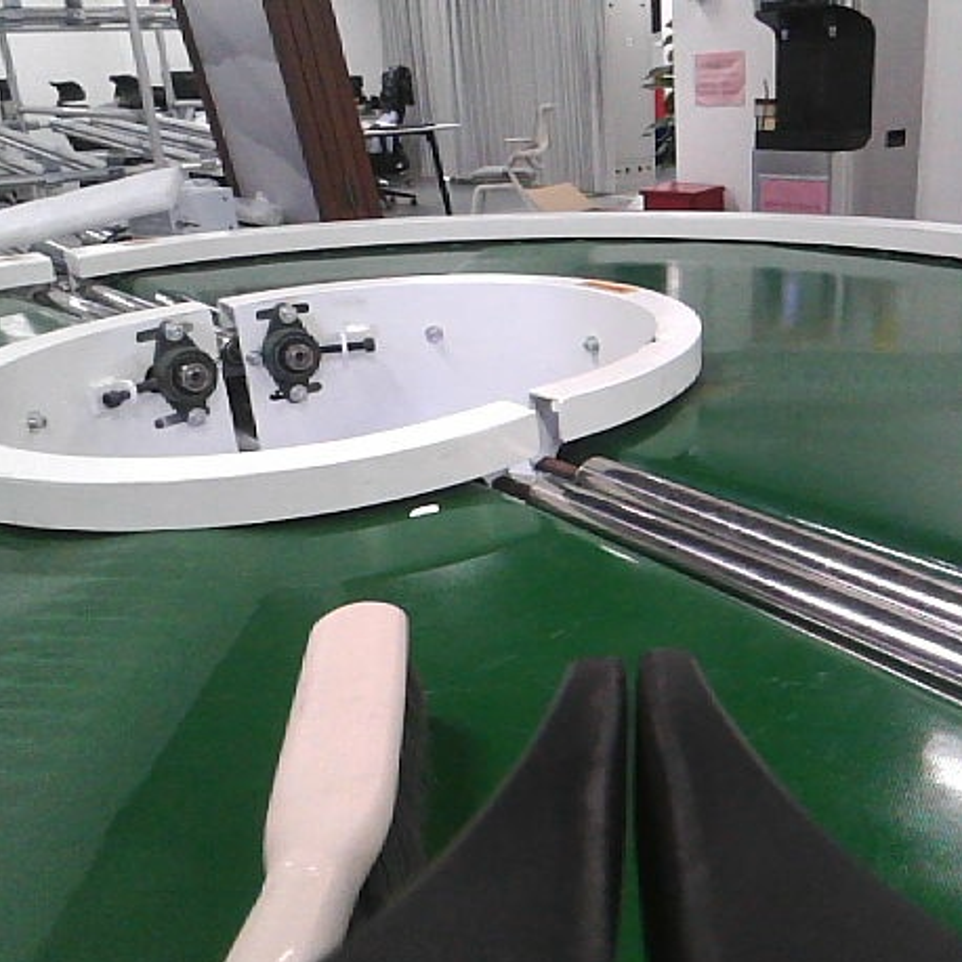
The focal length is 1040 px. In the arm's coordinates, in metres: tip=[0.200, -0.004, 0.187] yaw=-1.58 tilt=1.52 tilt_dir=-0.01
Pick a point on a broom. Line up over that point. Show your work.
Broom: pixel (339, 767)
Where the gripper would land: (621, 727)
Error right in the image ≈ -0.086 m
Error up in the image ≈ 0.149 m (as if seen from straight overhead; perspective puts the point's pixel below the landing spot)
Image right, in the arm's axes = (cos(yaw), sin(yaw)) = (cos(-1.58), sin(-1.58)) = (-0.009, -1.000)
Image up, in the arm's axes = (-sin(yaw), cos(yaw)) = (1.000, -0.009)
Move = error right · image right + error up · image up = -0.086 · (-0.009, -1.000) + 0.149 · (1.000, -0.009) = (0.150, 0.085) m
Target = tip + move = (0.200, -0.004) + (0.150, 0.085) = (0.350, 0.081) m
Length of the move = √(0.150² + 0.085²) = 0.172 m
Lined up before the move (within 0.02 m)? 0.172 ≥ 0.02, so no
